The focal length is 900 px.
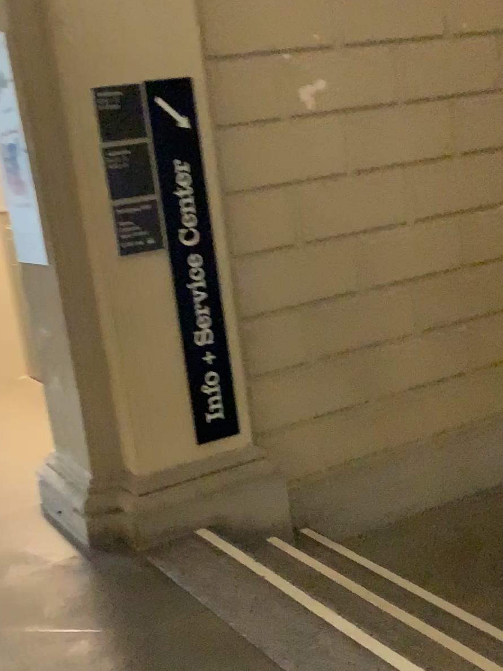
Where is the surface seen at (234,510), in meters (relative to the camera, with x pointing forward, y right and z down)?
(3.77, -0.07, 0.74)

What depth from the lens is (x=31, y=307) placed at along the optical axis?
12.6ft

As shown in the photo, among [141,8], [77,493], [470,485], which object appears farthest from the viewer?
[470,485]

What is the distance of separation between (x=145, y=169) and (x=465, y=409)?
7.40 feet

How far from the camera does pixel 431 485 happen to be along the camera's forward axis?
4.69m

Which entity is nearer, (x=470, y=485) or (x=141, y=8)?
(x=141, y=8)

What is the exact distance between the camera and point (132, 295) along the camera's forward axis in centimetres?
359

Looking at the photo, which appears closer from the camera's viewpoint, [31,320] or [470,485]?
[31,320]

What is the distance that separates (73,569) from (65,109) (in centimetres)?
177

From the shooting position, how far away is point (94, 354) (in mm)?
3588

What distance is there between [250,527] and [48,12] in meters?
2.21

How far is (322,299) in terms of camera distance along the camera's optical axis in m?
4.24

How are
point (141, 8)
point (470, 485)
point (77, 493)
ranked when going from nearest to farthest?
point (141, 8), point (77, 493), point (470, 485)

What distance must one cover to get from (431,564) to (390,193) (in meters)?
1.75

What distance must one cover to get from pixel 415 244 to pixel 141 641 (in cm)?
247

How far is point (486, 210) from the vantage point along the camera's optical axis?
186 inches

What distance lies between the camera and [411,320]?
4547mm

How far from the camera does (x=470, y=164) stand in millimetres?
4639

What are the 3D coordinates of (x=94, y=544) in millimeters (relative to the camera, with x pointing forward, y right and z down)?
(3664, -647, 862)

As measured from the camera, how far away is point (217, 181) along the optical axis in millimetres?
3886

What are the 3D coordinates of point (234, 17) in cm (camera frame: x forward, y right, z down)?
(384, -8, -136)

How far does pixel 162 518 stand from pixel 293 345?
1041 mm
